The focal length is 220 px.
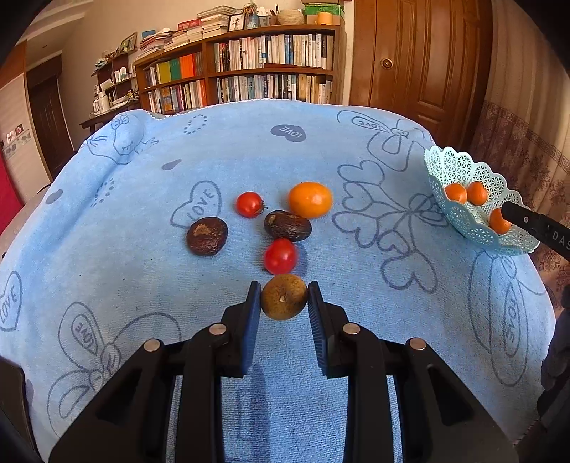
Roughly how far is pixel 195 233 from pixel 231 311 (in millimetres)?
112

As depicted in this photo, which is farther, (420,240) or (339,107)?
(339,107)

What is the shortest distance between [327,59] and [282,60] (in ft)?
0.835

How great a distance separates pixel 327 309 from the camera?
0.091m

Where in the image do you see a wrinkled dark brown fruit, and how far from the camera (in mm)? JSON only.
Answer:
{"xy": [287, 225], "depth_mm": 179}

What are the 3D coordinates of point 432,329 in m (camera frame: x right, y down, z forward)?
(0.123, 0.079, 0.136)

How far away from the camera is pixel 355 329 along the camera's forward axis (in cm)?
7.4

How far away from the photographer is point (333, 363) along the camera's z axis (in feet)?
0.206

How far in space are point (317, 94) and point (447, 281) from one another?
115.5 centimetres

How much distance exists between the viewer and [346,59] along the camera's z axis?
0.930m

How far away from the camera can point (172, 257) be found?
184 mm

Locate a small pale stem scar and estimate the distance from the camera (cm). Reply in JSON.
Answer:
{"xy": [283, 296], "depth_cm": 10.9}

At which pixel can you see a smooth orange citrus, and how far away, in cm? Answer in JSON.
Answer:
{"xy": [310, 199], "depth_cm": 20.5}

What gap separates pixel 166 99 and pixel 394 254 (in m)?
1.895

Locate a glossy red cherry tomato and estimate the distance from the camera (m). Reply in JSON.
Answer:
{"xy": [281, 256], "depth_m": 0.165}

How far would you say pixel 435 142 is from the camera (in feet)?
3.381

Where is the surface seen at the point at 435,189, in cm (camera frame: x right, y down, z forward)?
(17.5, -5.0, 20.2)

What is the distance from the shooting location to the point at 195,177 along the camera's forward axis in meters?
0.266

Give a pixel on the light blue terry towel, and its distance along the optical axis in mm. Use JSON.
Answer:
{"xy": [149, 270], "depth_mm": 172}

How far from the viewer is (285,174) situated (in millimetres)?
272

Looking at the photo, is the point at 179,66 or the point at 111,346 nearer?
the point at 111,346

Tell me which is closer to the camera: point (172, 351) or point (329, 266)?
point (172, 351)
